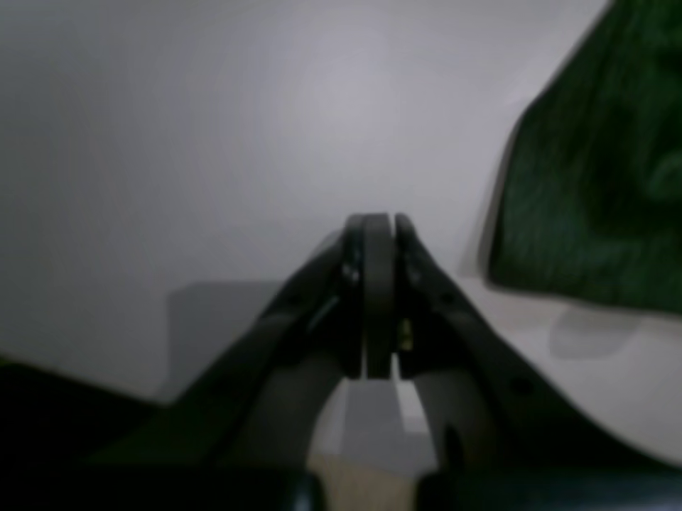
Q1. I'm wondering how far the spot at [639, 435] is from the spot at [414, 408]. Report lengths in cm. Roughly is fine. Spell it out.
A1. Seven centimetres

Q2. Is the spot at [136, 402] at less than 34 centimetres from the camera?
A2. Yes

Q3. Work out how far the spot at [209, 79] is from the camera's viewpoint. Report lengths in cm. Roughly is fine. Spell it out.
A3. Fourteen centimetres

Q4. What depth does the camera see the spot at [414, 408] at, in cm? Roughly is fine. Spell it out.
A4. Thirteen centimetres

